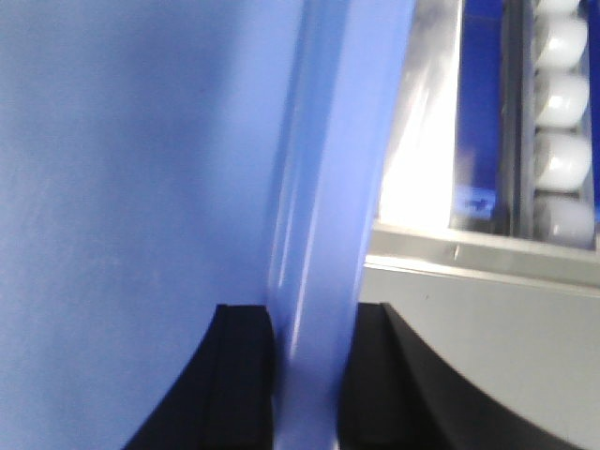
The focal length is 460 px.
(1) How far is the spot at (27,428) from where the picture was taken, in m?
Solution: Approximately 0.160 metres.
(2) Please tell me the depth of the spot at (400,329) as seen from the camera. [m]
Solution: Approximately 0.096 metres.
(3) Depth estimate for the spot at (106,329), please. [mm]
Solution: Approximately 163 millimetres.
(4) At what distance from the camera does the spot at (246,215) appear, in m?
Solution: Approximately 0.174 metres.
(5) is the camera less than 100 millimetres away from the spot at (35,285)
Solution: No.
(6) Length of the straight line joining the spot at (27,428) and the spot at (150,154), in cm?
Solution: Approximately 10.4 centimetres.
